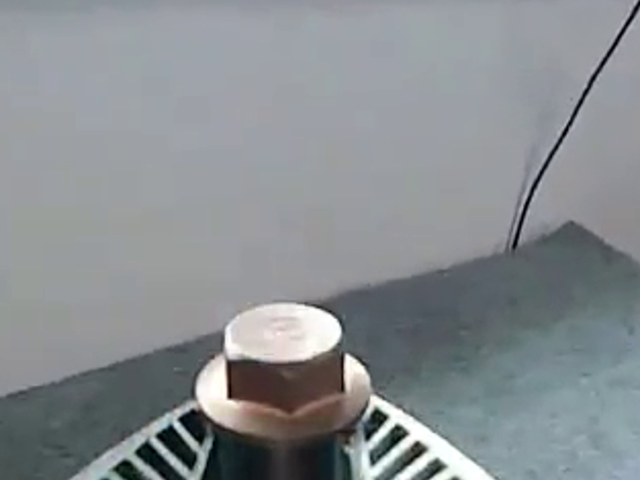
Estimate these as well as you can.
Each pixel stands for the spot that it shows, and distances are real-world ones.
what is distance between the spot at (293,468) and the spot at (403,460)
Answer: 0.6 inches.
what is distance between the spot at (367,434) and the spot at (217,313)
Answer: 18.4 inches.
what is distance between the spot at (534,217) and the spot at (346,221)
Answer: 8.3 inches.
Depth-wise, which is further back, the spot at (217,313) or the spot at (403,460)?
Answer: The spot at (217,313).
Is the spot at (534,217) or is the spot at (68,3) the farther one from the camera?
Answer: The spot at (534,217).
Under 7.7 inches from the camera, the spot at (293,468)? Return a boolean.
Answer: True
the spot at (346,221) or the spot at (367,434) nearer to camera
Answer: The spot at (367,434).
